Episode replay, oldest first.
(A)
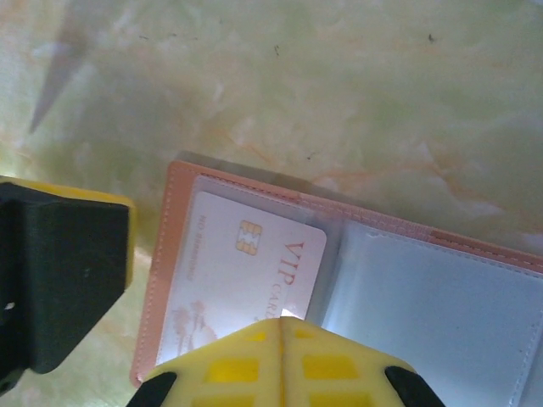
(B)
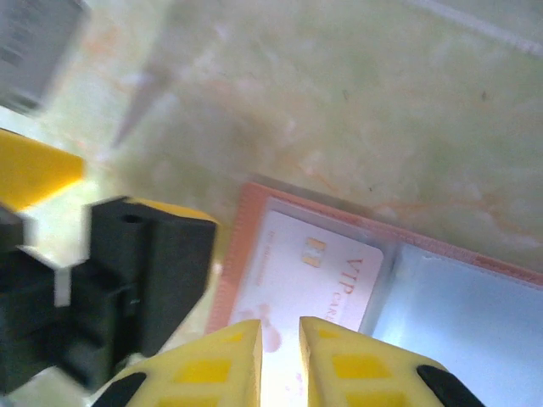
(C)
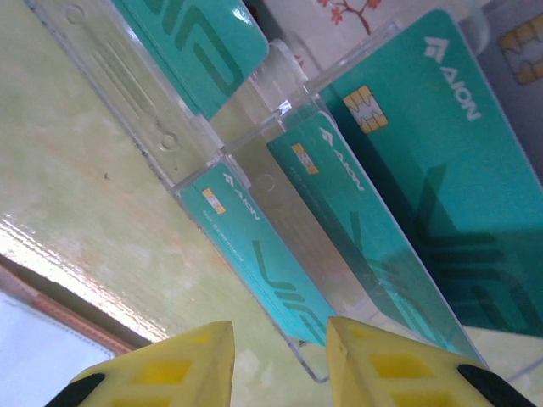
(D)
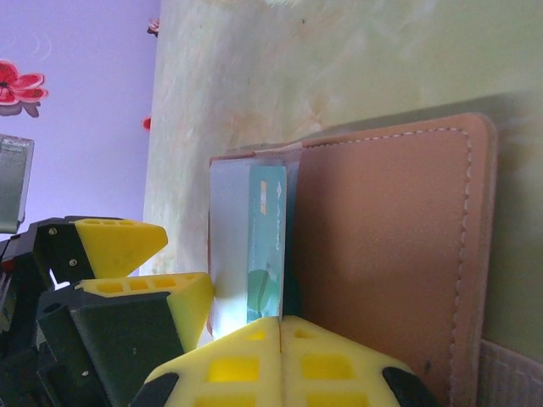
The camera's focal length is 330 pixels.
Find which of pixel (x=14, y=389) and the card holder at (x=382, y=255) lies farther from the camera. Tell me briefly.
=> I'd go with pixel (x=14, y=389).
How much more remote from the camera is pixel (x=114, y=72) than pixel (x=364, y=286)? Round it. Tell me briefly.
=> Around 50cm deeper.
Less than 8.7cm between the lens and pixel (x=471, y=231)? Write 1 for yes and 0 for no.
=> 1
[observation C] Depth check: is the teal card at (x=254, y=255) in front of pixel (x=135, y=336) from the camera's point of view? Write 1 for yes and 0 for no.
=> 1
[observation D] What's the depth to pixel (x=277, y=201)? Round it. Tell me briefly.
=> 11cm.
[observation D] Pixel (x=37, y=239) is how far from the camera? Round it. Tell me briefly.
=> I'd estimate 19cm.
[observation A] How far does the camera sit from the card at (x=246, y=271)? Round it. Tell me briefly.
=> About 13cm from the camera.
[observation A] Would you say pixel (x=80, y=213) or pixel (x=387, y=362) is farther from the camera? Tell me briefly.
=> Pixel (x=80, y=213) is farther.
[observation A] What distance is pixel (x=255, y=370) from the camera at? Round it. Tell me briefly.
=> 7cm, roughly.
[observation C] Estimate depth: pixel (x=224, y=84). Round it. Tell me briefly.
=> I'd estimate 10cm.
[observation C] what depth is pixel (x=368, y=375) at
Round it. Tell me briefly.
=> I'd say 6cm.
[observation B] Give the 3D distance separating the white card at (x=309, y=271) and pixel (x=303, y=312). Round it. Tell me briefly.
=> Approximately 2cm.
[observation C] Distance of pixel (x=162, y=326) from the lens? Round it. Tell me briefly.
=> Looks like 16cm.
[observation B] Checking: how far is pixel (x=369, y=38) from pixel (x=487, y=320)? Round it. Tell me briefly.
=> 12cm
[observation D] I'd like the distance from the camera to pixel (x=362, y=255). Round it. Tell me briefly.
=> It's 9cm away.
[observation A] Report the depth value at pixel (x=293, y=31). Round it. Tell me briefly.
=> About 12cm.
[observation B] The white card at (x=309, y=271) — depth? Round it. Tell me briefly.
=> Estimated at 14cm.
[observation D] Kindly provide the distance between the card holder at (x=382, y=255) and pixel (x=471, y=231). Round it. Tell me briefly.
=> Around 2cm, point to point.
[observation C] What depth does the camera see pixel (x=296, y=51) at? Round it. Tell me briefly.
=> Roughly 9cm.
